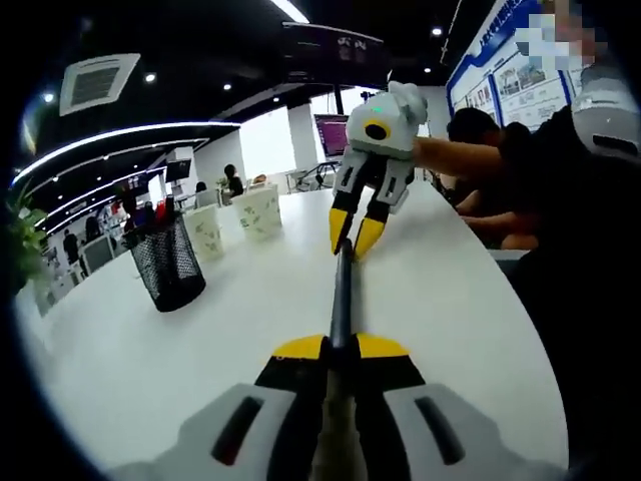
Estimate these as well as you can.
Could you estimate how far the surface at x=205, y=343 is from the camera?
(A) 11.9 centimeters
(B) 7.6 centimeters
(A) 11.9 centimeters
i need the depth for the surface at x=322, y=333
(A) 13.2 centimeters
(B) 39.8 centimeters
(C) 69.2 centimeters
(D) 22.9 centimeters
(A) 13.2 centimeters
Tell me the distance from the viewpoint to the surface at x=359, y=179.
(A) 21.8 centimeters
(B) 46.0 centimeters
(A) 21.8 centimeters
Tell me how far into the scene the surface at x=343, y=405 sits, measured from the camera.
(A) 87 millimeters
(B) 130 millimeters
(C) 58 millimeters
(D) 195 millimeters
(A) 87 millimeters
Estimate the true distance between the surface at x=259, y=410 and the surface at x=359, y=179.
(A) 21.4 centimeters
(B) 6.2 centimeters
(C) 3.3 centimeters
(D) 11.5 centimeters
(A) 21.4 centimeters
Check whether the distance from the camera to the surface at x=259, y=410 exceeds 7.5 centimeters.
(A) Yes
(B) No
(B) No
